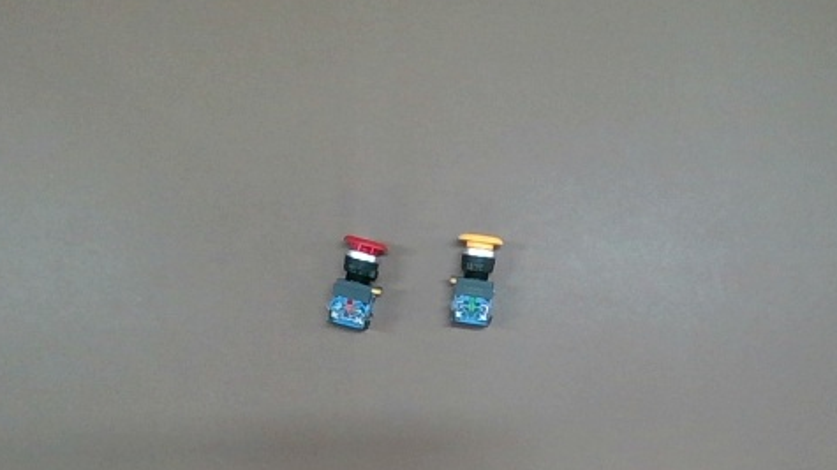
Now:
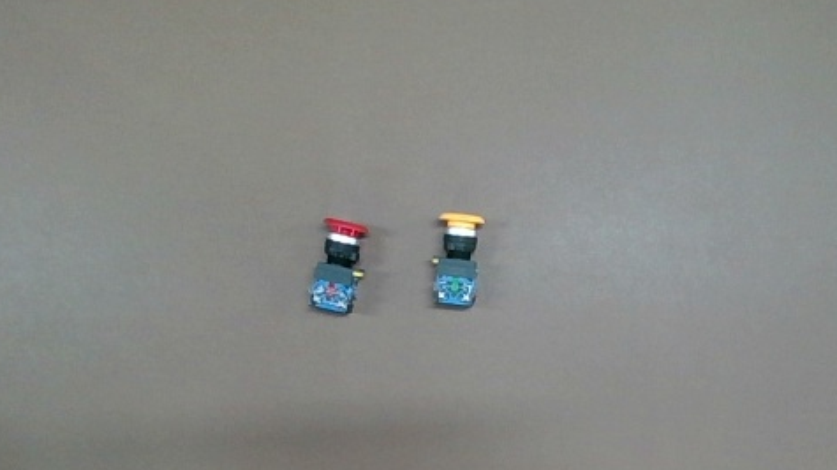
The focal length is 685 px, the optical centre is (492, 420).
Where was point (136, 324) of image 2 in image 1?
[154, 335]
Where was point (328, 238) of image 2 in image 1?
[347, 255]
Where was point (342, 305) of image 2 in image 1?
[359, 321]
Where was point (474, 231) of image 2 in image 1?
[493, 252]
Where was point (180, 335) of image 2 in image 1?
[197, 347]
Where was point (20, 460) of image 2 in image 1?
[32, 467]
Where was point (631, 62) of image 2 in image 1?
[651, 90]
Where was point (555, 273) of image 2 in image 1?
[571, 295]
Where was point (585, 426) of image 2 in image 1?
[597, 447]
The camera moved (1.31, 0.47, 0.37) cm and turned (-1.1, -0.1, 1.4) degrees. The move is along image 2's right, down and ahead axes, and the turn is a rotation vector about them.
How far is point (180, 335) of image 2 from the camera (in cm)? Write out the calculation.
Same point in image 1: (197, 347)
Lens distortion: small
Without the rotation = (197, 347) rotated by (1.1, 0.1, -1.4) degrees = (196, 341)
Disparity in x = 196 - 180 = 16 px
Pixels from centre = 196 - 492 = -296 px
Depth = (focal length * move right - pixels from centre * move ahead) / disparity = (685 * 1.31 - (-296) * 0.37) / 16 = (897.35 - (-109.52)) / 16 = 1006.87 / 16 = 62.9 cm
